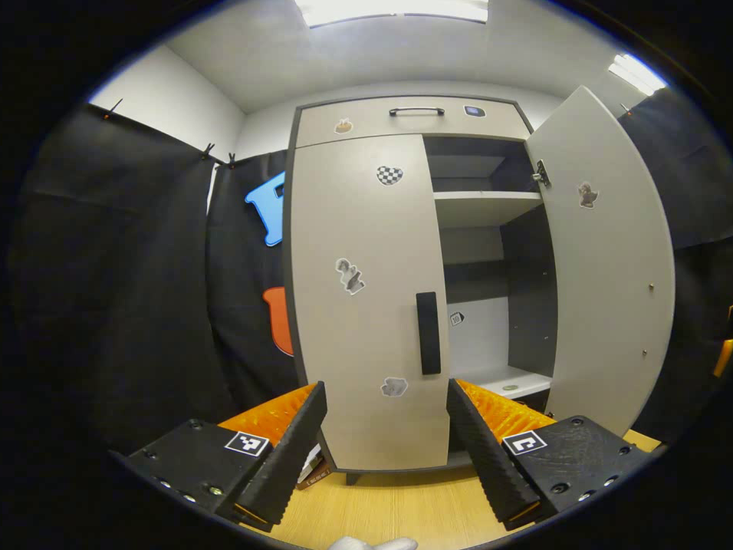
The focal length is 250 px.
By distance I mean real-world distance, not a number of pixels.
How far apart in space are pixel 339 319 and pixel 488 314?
451 millimetres

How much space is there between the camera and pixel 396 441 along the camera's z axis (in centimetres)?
36.4

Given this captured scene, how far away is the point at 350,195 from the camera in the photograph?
39.5 centimetres

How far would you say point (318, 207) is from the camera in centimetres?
39.6

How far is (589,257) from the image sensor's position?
0.836 ft

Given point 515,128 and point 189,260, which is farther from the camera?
point 189,260

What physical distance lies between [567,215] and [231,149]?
73.97 inches

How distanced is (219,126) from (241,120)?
29.3cm

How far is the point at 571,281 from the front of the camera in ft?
1.003

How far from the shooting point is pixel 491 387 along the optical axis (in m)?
0.418

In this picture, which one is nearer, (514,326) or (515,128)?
(515,128)

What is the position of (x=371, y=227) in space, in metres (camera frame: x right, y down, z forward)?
(0.007, -0.087, 0.388)

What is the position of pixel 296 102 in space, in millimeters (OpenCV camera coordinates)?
(-551, -1404, 1302)

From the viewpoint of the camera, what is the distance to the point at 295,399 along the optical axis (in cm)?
12.1

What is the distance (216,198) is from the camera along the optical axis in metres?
0.884

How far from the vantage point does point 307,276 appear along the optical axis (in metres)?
0.388

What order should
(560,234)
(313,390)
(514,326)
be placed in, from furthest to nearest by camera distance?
(514,326)
(560,234)
(313,390)

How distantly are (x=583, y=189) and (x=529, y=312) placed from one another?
1.159 ft

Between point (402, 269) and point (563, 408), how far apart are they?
44.4 cm

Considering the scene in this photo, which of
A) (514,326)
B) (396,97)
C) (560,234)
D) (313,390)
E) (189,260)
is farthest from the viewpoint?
(189,260)

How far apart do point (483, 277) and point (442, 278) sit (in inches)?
12.59

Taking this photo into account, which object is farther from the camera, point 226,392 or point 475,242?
point 226,392

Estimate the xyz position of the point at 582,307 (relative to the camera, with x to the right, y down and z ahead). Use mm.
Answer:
(344, 60, 278)
